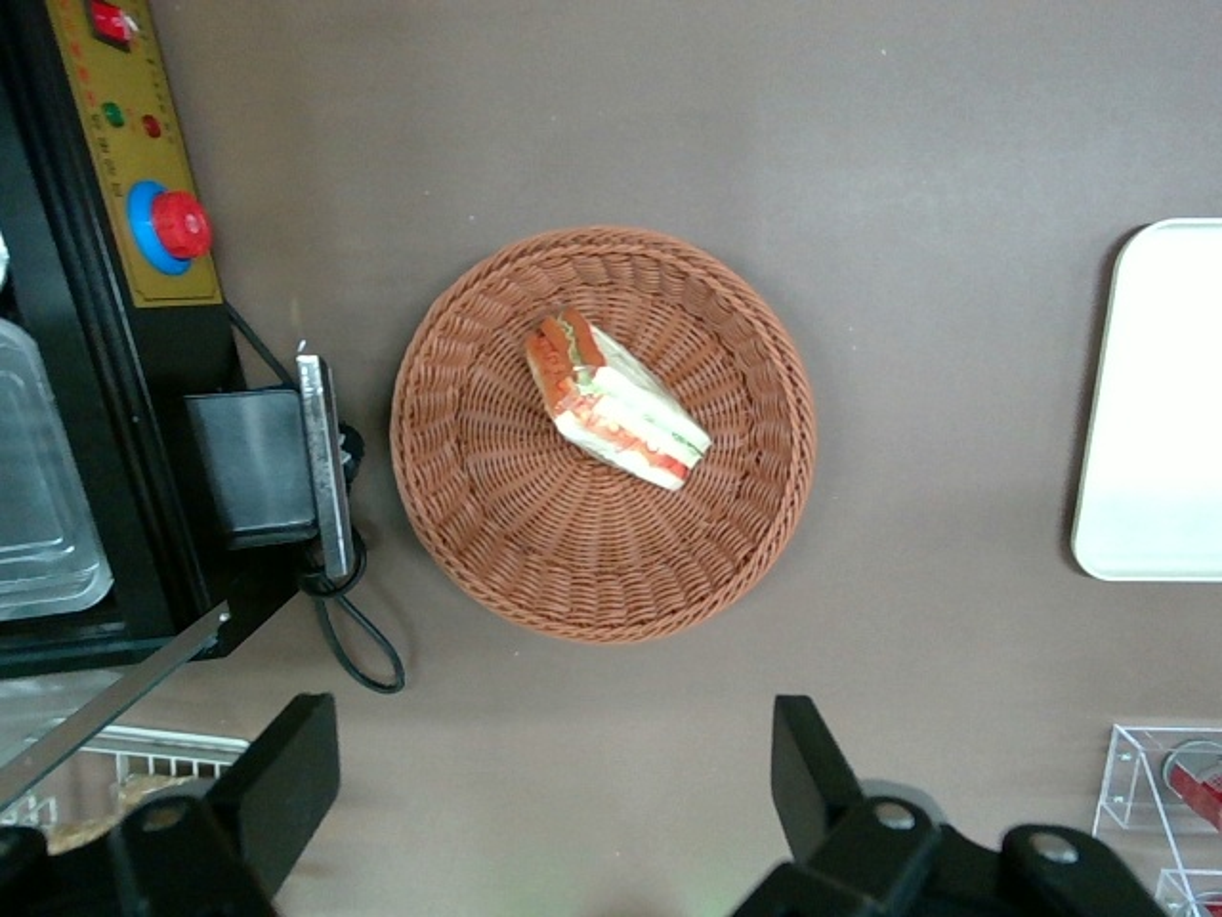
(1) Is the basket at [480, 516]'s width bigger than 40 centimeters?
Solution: No
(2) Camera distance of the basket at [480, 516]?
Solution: Estimated at 56.9 centimeters.
